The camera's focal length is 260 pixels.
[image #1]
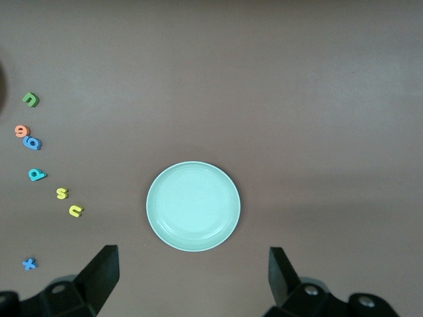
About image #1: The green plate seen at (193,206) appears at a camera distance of 56.0 cm.
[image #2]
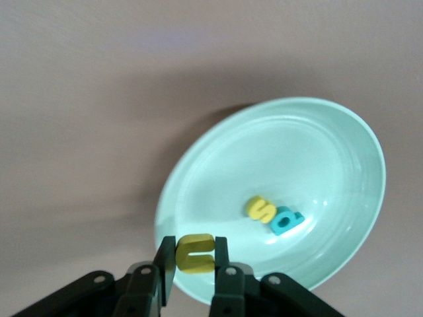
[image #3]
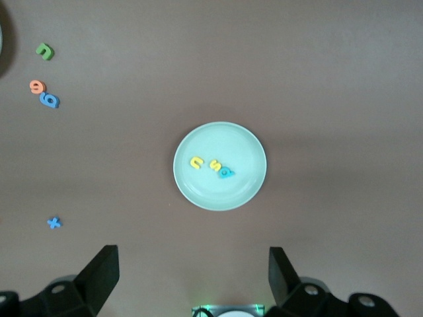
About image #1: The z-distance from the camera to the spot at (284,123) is 53.8 cm.
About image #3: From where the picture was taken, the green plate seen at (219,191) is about 58.1 cm away.
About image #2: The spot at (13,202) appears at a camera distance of 18.2 cm.
